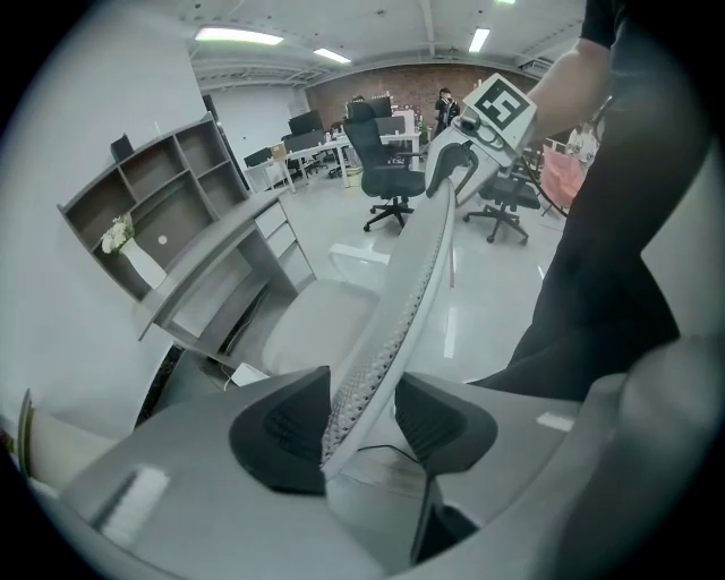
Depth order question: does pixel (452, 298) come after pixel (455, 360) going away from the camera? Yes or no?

yes

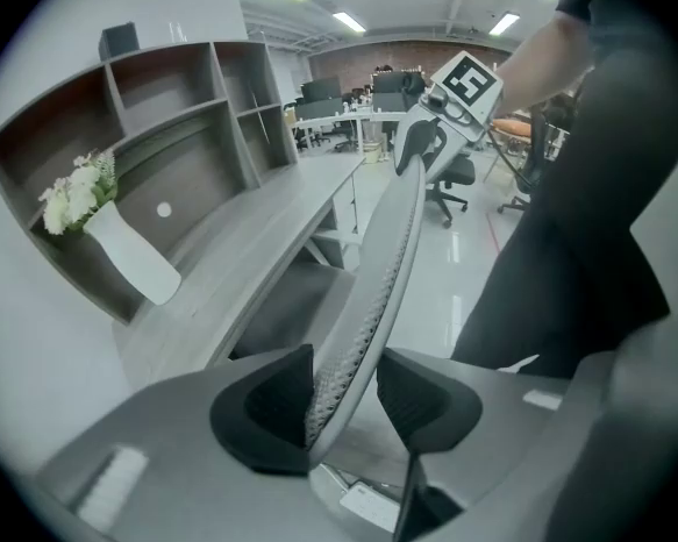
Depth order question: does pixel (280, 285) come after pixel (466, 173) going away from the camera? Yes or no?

no

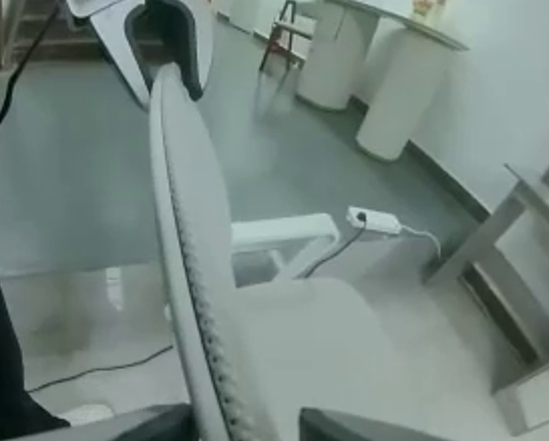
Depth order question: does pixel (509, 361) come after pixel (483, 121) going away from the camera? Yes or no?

no

